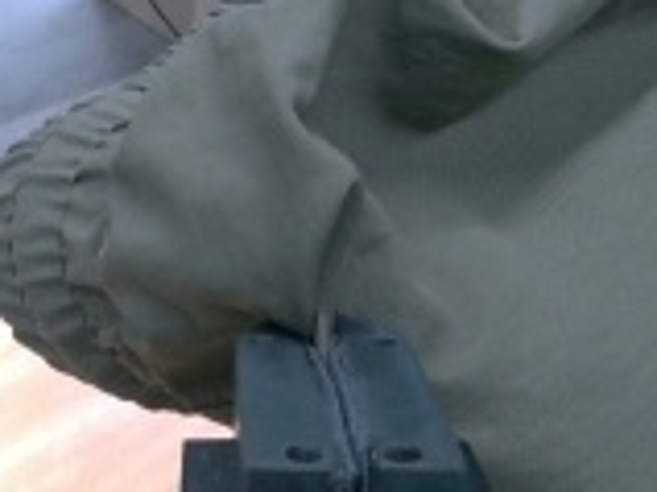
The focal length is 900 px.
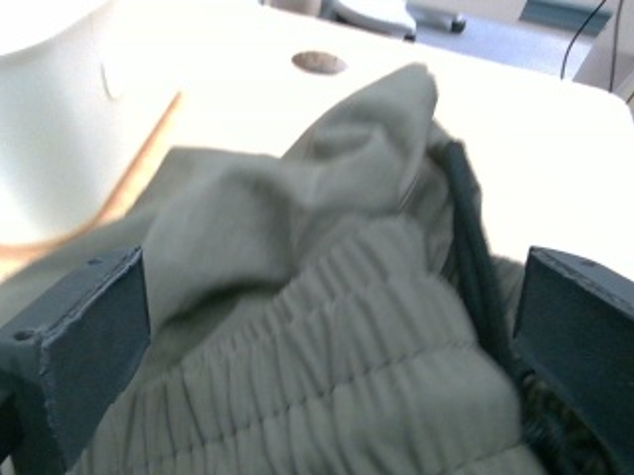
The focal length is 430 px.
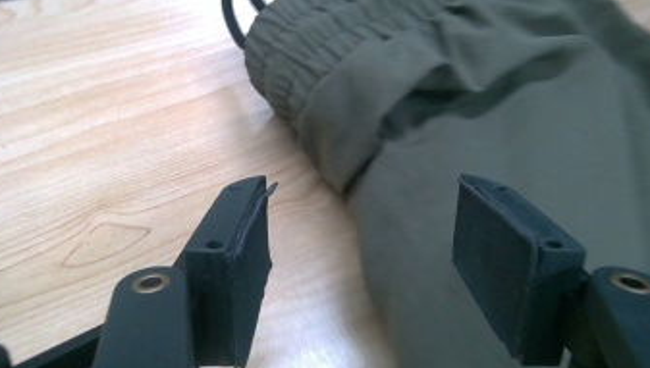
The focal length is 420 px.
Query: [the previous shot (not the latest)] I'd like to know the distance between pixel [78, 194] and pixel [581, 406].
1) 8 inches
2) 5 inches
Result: 1
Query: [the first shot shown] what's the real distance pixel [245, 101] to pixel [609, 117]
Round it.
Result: 3 inches.
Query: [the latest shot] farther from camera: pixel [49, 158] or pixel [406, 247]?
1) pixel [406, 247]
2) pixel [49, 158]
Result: 2
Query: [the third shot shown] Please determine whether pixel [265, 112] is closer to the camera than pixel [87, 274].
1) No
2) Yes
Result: 1
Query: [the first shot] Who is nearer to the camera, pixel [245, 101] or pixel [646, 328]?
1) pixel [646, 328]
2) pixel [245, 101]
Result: 2
